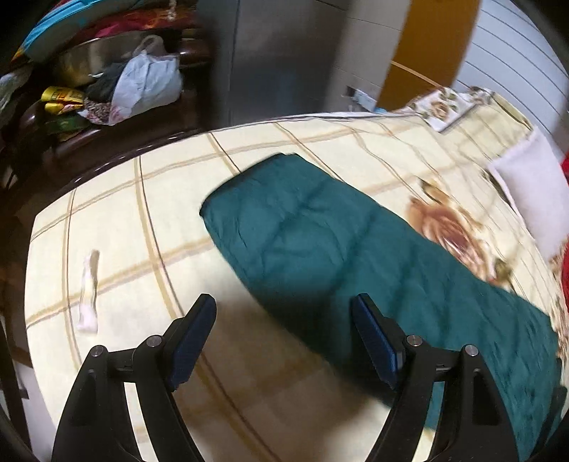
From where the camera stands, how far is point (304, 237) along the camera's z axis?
0.442ft

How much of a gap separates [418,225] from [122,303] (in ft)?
0.897

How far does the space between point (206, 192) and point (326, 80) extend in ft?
3.920

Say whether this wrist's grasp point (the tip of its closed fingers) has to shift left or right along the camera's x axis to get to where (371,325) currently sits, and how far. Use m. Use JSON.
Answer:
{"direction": "right", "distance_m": 0.039}

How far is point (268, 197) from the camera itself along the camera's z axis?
0.151 m

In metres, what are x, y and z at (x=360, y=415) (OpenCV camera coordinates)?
(0.047, 0.109, 0.096)

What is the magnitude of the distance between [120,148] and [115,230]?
0.697m

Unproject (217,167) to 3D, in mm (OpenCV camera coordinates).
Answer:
(-66, -70, 199)

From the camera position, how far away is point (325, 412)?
9.7 cm

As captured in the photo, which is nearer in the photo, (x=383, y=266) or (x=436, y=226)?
(x=383, y=266)

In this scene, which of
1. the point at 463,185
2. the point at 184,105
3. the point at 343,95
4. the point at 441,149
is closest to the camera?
the point at 463,185

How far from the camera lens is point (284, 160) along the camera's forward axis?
178mm

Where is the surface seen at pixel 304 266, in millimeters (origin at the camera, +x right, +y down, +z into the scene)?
(12, 16, 128)

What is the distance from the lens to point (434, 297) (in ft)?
0.407

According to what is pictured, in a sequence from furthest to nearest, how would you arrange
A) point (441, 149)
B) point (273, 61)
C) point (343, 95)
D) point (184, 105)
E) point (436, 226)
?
point (343, 95) → point (273, 61) → point (184, 105) → point (441, 149) → point (436, 226)

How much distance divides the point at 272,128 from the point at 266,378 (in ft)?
0.900

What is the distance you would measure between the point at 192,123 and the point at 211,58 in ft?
0.911

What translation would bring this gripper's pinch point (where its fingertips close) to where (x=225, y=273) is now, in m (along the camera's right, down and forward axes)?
(-0.039, -0.012, 0.010)

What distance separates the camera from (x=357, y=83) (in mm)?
1010

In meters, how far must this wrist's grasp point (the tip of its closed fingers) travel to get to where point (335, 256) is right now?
0.039

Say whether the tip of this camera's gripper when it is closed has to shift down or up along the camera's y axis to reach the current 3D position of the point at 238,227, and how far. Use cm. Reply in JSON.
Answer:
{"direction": "up", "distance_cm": 4.2}

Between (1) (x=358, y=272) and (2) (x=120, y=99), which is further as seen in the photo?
(2) (x=120, y=99)

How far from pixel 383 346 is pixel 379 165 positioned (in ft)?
0.792

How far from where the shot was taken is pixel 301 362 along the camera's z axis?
11.5 centimetres

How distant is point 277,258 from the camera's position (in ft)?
0.426

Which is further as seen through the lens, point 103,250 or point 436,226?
point 436,226

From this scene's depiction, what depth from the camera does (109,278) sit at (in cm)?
11.9
